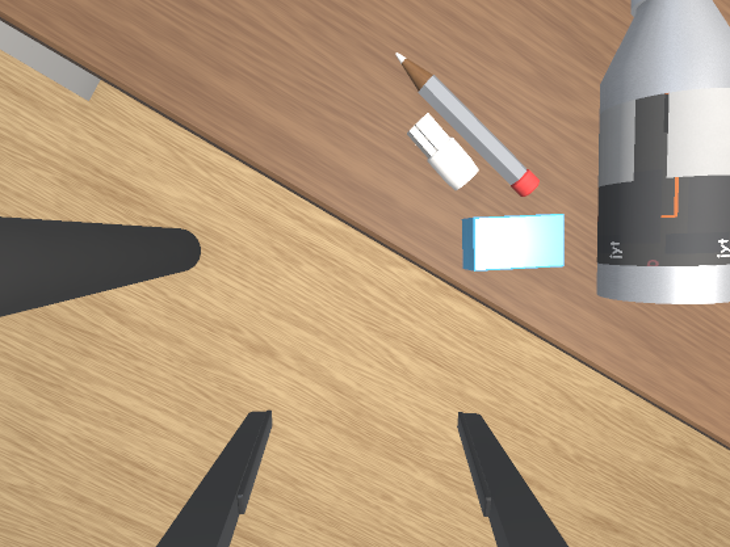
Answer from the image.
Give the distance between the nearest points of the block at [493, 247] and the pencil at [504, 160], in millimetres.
around 9 mm
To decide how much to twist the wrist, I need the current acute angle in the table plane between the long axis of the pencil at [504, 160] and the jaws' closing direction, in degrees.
around 42°
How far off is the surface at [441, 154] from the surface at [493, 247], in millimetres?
around 47 mm
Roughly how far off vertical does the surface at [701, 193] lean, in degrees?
around 79°
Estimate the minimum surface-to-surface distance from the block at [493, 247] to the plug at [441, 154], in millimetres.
around 14 mm
